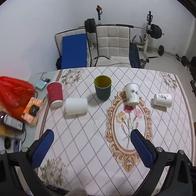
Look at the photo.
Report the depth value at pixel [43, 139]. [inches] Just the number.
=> 3.2
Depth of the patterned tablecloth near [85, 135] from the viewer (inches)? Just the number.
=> 14.3
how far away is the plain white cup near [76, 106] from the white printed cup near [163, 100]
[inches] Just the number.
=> 15.6
